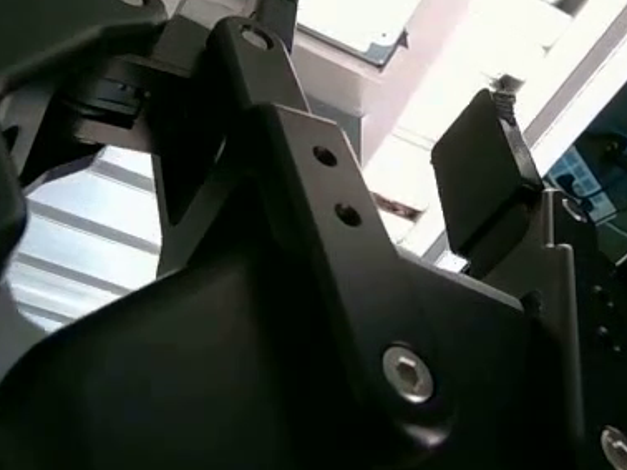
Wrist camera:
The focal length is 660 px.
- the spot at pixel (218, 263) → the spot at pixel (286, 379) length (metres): 0.017
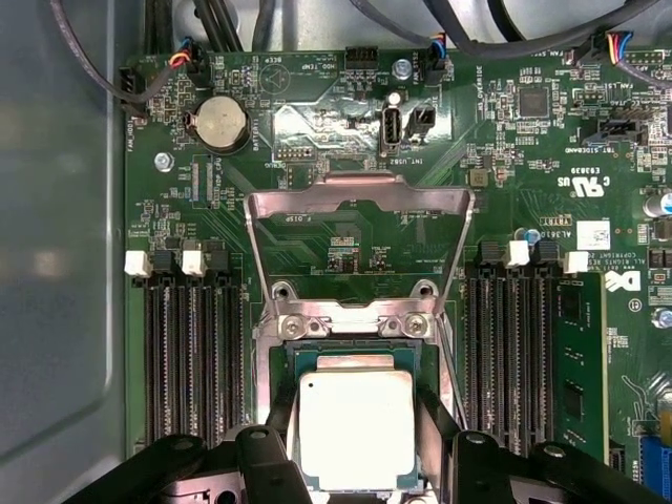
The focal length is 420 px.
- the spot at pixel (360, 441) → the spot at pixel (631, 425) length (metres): 0.108
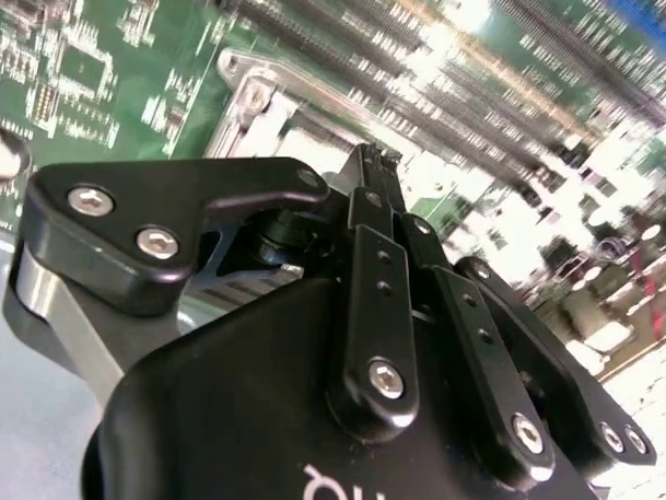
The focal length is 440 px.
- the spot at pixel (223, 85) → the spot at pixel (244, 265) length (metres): 0.083
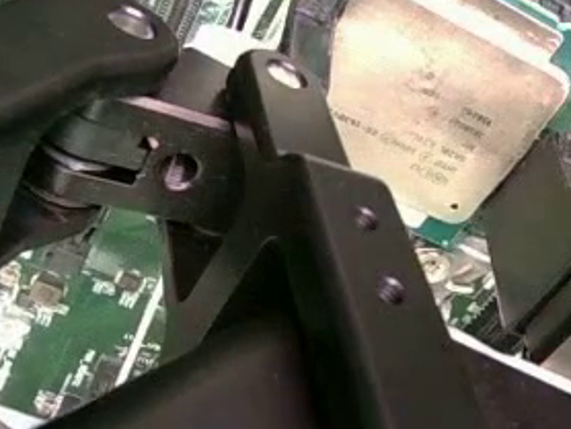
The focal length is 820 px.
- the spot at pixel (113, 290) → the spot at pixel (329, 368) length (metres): 0.134
